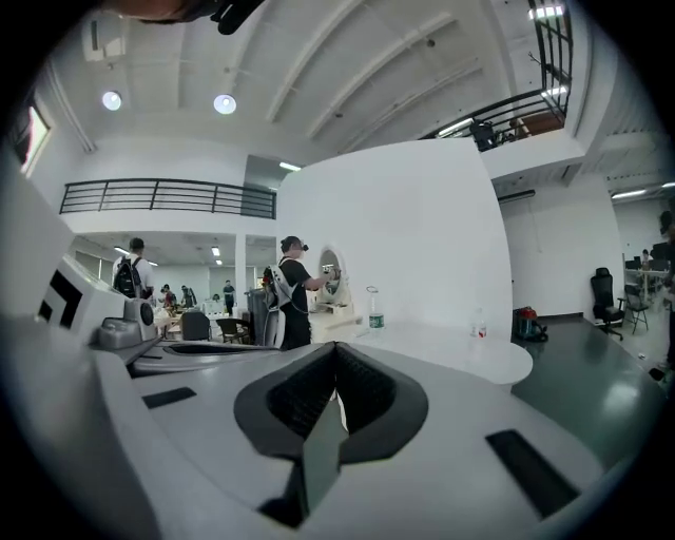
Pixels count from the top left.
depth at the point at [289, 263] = 146 centimetres
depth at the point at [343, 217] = 173 centimetres
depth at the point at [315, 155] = 445 centimetres
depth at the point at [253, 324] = 216 centimetres
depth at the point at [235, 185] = 320 centimetres
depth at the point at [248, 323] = 212 centimetres
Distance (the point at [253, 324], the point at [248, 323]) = 8 centimetres
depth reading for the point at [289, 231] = 290 centimetres
